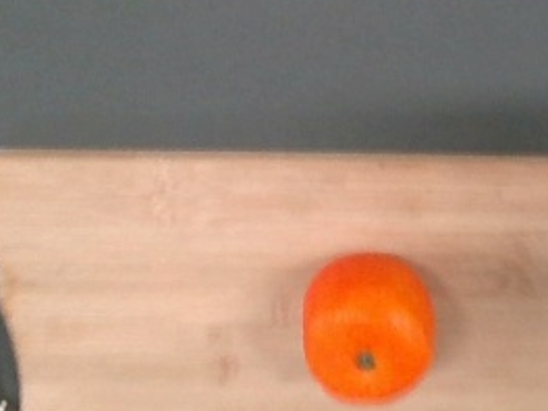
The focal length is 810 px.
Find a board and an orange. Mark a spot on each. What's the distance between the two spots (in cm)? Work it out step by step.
Board: pixel (154, 272), depth ~ 41.9 cm
Orange: pixel (368, 304), depth ~ 37.2 cm
Difference across the image ~ 11.3 cm
Depth difference = 41.9 - 37.2 = 4.7 cm
Total distance = sqrt(difference across the image**2 + depth difference**2) = sqrt(11.3**2 + 4.7**2) = 12.2 cm
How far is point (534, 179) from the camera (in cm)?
40.4
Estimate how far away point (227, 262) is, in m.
0.418
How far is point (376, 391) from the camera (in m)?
0.379
